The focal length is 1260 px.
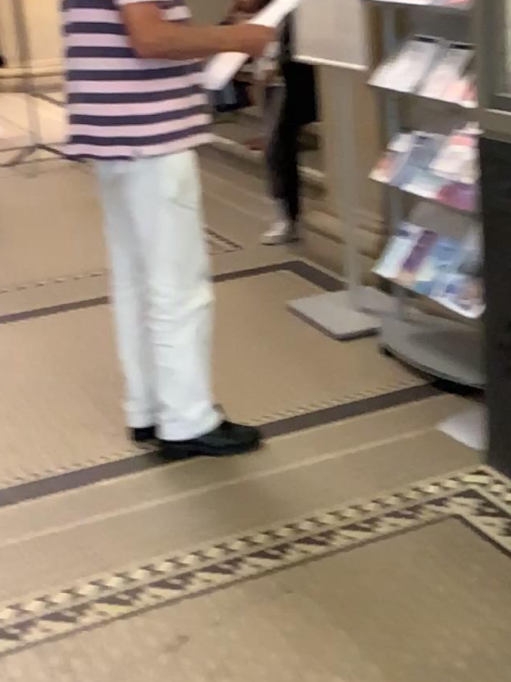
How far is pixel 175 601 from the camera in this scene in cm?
293

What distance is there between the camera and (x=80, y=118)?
337 centimetres

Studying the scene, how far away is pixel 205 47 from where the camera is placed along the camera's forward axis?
10.8 ft

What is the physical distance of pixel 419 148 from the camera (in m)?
4.14

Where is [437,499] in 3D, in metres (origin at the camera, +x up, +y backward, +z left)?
(-0.41, -3.27, -0.47)

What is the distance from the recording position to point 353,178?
175 inches

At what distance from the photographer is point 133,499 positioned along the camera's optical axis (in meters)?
3.46

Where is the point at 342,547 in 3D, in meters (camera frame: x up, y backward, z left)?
(-0.50, -3.09, -0.21)

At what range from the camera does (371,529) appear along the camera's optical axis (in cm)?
316

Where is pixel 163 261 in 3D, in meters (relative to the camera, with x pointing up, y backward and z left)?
(0.22, -3.58, 0.26)

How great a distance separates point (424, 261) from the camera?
13.6 ft

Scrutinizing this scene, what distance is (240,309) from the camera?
4952 millimetres
